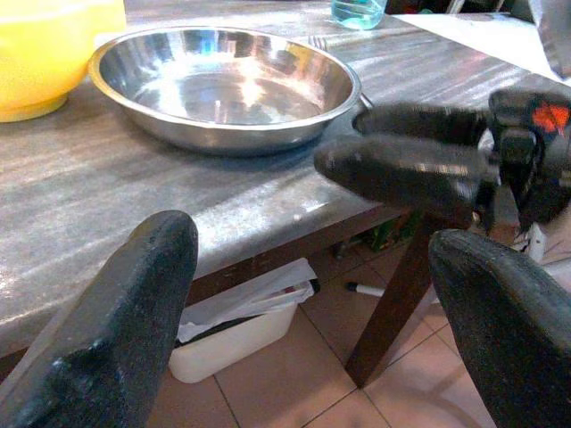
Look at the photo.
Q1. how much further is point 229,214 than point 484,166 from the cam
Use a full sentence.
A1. From the camera, point 229,214 is more distant than point 484,166 by 4.4 cm.

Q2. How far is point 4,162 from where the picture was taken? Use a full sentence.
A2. From the viewpoint of this photo, point 4,162 is 18.4 cm away.

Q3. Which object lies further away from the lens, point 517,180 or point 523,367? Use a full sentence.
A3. For point 517,180 versus point 523,367, the deeper object is point 517,180.

